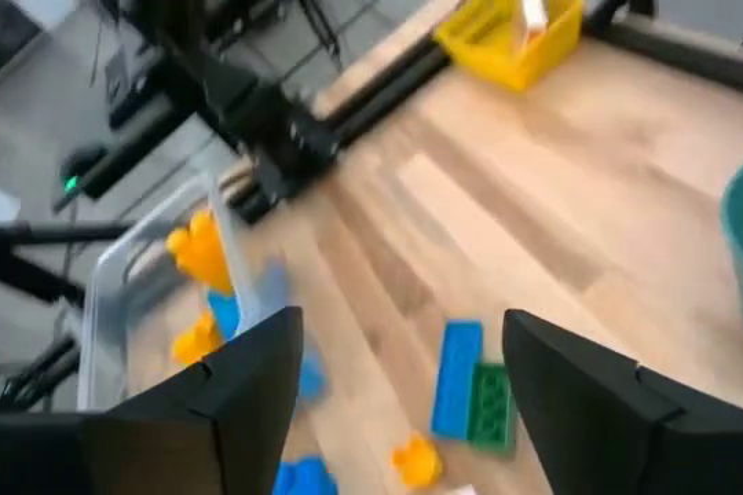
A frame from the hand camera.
the long blue block at (x=464, y=330) grip opening	2.9 cm
the long blue block at (x=464, y=330) end-to-end length	9.9 cm
the green block at (x=489, y=433) distance to camera	32.7 cm
camera depth of the long blue block at (x=464, y=330)	39.3 cm
